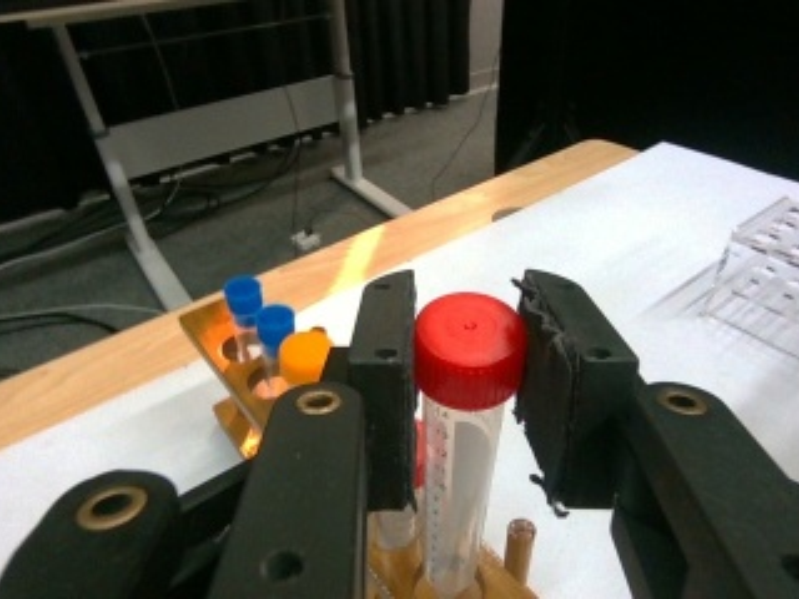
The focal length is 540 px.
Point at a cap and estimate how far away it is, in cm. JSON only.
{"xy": [470, 335], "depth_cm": 8.9}
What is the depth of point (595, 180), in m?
0.588
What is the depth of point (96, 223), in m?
1.804
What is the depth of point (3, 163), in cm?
171.2
